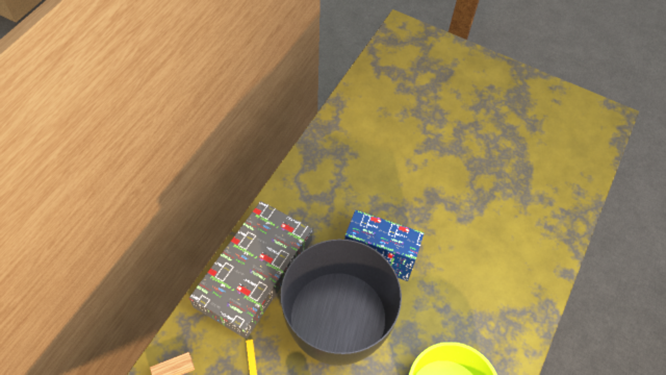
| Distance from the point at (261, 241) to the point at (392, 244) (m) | 0.26 |
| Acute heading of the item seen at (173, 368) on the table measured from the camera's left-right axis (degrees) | 23 |
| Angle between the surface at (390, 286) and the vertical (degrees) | 5 |
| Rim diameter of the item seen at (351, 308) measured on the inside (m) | 0.21 |
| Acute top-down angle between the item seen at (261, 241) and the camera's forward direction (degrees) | 27 |
